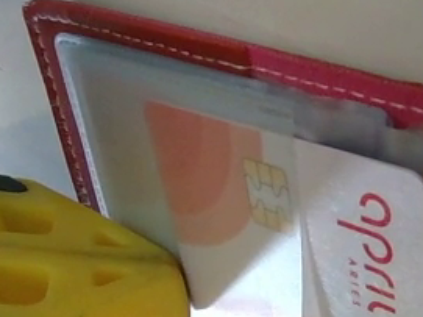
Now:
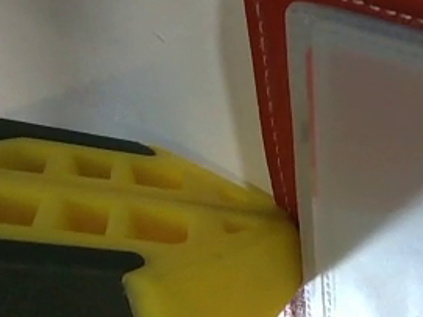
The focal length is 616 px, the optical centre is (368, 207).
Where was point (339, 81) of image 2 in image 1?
[95, 96]
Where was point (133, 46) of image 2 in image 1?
out of view
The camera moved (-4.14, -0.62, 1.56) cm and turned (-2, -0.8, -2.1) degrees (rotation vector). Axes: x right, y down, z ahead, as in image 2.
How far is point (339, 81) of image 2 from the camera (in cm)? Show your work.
Same point in image 1: (95, 96)
Lens distortion: small
Corrected for the turn = (95, 96) rotated by (2, 0.8, 2.1) degrees = (108, 65)
Parallax in x = 108 - 339 = -231 px
Pixels from centre = 108 - 368 = -260 px
Depth = (focal length * move right - pixels from centre * move ahead) / parallax = (616 * (-4.14) - (-260) * 1.56) / (-231) = (-2550.24 - (-405.6)) / (-231) = -2144.64 / (-231) = 9.3 cm
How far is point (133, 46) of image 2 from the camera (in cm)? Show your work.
Same point in image 1: out of view, so can't triangulate
Estimated depth: about 13.9 cm
